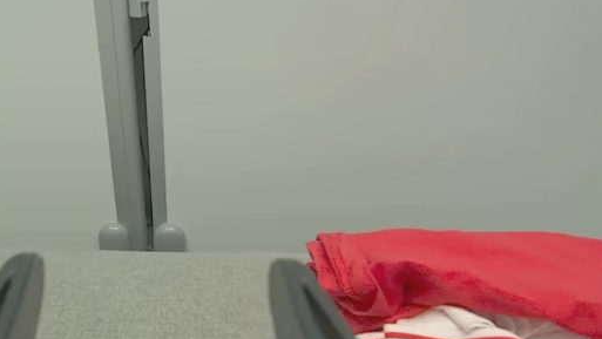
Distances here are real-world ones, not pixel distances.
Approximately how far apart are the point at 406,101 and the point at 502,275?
14.10 inches

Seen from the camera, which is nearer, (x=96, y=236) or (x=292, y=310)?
(x=292, y=310)

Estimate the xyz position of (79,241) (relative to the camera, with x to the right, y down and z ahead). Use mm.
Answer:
(-277, 87, 682)

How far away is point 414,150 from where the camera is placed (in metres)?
0.675

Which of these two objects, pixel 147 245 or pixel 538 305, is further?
pixel 147 245

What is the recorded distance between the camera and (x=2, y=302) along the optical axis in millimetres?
82

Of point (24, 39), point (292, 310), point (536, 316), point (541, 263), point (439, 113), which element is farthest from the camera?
point (439, 113)

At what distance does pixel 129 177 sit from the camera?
2.168 ft

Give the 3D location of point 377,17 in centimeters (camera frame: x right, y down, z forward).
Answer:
(6.9, -14.8, 61.9)

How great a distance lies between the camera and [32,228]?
67.0cm

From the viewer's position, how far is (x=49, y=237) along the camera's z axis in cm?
67.5

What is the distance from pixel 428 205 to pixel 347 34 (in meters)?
0.217

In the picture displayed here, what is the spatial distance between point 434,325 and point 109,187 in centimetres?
47.2

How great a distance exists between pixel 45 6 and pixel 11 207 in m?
0.247

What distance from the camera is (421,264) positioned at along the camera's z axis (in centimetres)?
30.2

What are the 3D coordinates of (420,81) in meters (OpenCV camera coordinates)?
(0.117, -0.088, 0.647)

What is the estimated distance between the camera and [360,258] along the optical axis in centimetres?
32.0

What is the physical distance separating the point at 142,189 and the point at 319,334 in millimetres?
614

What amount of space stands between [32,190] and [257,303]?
430 millimetres

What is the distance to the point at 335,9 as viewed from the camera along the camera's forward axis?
613 millimetres

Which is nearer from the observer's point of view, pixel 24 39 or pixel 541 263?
pixel 541 263

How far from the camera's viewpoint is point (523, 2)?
2.055ft

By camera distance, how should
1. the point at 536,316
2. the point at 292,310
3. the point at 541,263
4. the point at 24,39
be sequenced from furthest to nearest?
the point at 24,39 > the point at 541,263 > the point at 536,316 > the point at 292,310
